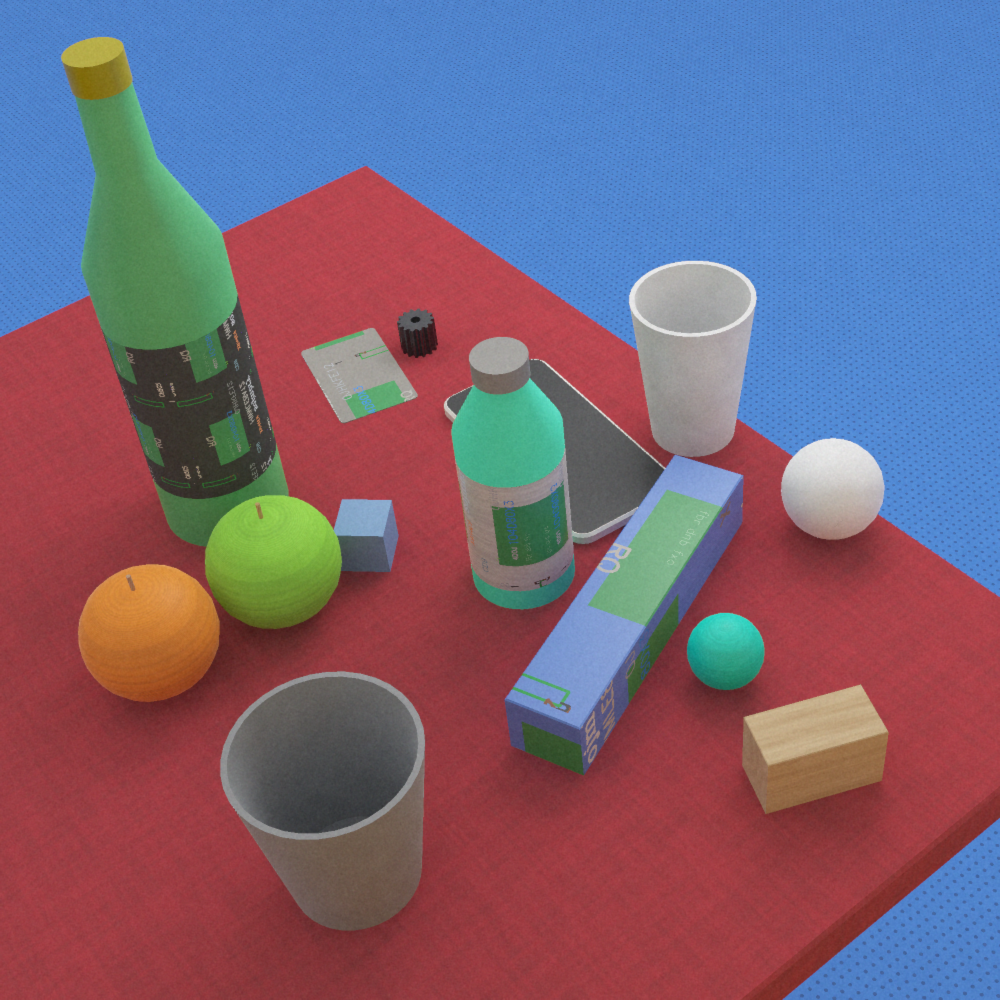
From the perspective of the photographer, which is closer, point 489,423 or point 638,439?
point 489,423

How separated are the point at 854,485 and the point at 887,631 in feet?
0.27

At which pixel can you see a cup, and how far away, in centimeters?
[693,363], 86.4 centimeters

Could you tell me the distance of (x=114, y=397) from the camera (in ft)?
3.35

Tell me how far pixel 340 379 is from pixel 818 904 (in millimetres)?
481

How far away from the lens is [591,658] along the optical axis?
76.7 centimetres

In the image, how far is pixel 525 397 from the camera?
0.77 m

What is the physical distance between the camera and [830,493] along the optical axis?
32.53 inches

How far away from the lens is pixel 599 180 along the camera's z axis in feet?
7.60

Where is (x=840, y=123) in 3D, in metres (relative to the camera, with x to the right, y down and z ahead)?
(0.532, -0.589, 2.370)

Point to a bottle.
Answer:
(168, 311)

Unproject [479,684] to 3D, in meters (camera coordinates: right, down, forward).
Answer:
(-0.011, 0.099, 0.812)

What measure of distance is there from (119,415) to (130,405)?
16.2cm

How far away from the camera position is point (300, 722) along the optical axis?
71.0 cm

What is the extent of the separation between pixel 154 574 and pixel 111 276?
157 mm

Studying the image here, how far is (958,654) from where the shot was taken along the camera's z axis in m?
0.80

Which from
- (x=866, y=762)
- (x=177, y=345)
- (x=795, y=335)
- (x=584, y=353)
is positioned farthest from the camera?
(x=795, y=335)

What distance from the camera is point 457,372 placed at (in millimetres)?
1005

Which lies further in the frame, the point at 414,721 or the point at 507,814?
the point at 507,814
